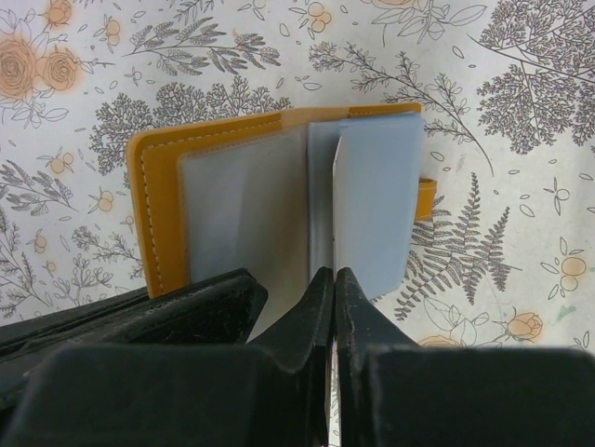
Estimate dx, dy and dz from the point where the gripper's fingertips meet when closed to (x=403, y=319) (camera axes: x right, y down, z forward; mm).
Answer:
(52, 40, 96)

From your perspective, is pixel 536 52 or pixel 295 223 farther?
pixel 536 52

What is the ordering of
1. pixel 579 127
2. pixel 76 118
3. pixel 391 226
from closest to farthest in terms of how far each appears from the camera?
pixel 391 226 < pixel 579 127 < pixel 76 118

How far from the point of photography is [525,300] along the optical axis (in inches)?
8.75

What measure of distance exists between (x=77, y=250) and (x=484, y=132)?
0.963 ft

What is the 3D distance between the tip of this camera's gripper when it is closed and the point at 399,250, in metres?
0.054

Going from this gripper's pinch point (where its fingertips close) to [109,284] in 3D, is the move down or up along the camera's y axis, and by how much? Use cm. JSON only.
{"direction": "down", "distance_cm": 2.5}

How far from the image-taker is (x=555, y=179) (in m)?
0.212

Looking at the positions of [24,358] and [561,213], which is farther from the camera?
[561,213]

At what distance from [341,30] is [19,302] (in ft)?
1.038

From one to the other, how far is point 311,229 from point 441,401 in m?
0.140

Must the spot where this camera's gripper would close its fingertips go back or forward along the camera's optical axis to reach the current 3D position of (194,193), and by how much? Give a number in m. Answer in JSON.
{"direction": "back", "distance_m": 0.028}

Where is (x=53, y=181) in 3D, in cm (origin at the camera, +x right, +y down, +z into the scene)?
(-17.9, -3.1, 31.4)

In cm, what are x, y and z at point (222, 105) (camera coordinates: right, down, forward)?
(-4.8, -7.6, 26.7)

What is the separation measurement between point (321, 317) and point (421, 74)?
18.4cm

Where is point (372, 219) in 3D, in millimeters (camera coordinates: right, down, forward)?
(33, -2, 176)

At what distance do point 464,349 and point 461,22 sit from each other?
23.8 cm

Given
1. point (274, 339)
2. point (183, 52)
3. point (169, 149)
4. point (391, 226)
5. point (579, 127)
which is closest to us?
point (274, 339)

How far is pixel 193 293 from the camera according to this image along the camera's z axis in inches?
4.74

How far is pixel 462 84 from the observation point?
222mm

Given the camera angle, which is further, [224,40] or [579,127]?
[224,40]

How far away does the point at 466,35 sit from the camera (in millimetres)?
219

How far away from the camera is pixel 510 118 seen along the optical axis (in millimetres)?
216

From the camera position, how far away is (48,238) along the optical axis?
32.0 cm

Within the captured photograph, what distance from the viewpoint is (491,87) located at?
8.57 inches

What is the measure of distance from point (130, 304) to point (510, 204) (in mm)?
201

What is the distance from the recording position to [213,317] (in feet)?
0.407
